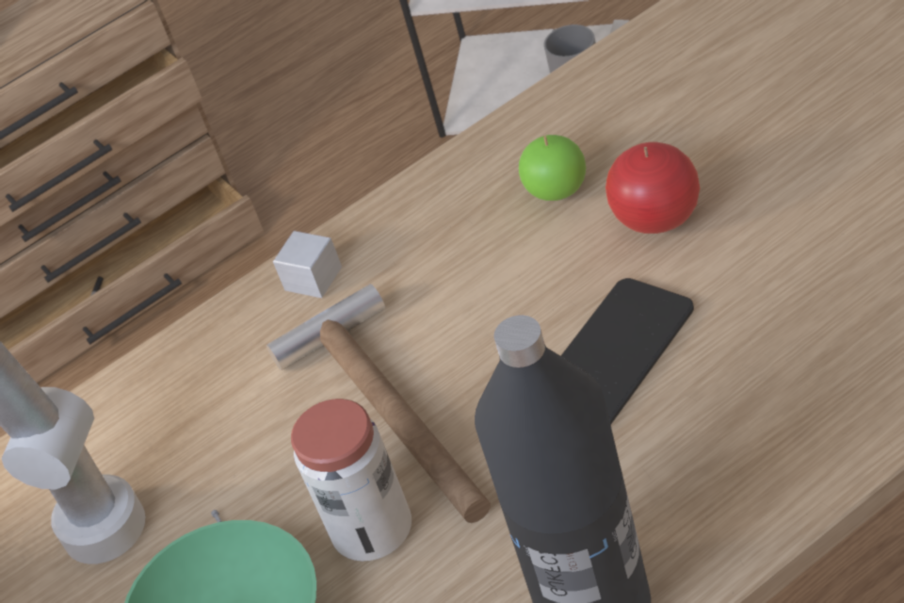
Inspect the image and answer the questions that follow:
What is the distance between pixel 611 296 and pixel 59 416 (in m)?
0.485

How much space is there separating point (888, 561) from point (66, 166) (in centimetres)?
127.7

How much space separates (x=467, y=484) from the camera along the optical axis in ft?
4.460

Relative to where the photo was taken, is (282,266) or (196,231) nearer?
(282,266)

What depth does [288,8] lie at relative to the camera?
3.152 m

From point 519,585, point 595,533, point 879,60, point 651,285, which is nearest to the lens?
point 595,533

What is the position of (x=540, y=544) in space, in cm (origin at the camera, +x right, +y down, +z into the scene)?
(6.1, 16.6, 116.2)

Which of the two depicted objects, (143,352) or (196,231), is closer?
(143,352)

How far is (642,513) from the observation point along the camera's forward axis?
1333 millimetres

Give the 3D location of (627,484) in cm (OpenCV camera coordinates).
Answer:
(14.1, 14.7, 135.6)

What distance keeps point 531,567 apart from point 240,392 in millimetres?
418

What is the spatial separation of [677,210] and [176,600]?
546 millimetres

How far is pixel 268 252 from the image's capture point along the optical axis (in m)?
2.703

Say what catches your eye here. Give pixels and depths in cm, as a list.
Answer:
- jar [350,479]: 127.9 cm
- block [307,264]: 155.3 cm

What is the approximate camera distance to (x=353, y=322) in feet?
5.013

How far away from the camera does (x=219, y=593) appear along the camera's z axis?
1.363 meters

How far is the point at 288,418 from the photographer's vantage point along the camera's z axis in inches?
58.41

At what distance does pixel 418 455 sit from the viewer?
1397 mm
